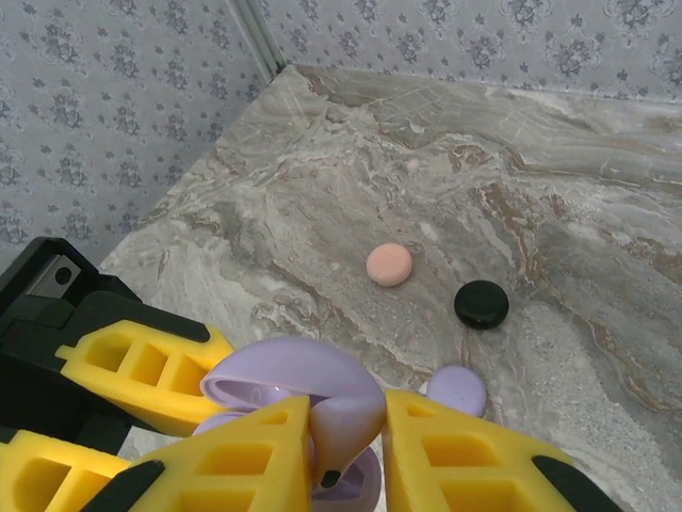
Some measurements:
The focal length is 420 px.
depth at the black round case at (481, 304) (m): 0.39
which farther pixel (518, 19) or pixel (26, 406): pixel (518, 19)
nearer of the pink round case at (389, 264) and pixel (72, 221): pink round case at (389, 264)
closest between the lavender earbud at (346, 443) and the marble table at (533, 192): lavender earbud
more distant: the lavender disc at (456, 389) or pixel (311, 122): pixel (311, 122)
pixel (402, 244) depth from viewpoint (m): 0.47
